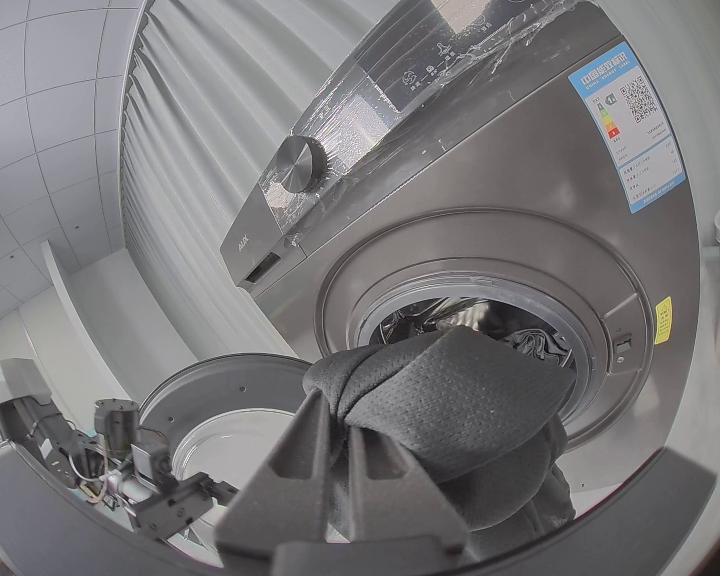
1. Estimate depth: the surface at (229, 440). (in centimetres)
About 29.4 centimetres.
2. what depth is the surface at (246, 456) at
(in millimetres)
Its depth is about 291 millimetres.
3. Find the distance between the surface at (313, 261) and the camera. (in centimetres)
About 29.2 centimetres from the camera.
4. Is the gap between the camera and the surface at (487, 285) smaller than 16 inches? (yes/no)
Yes
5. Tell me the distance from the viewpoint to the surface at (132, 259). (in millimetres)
The surface at (132, 259) sits about 2871 millimetres away.
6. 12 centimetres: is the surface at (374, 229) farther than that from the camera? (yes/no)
Yes
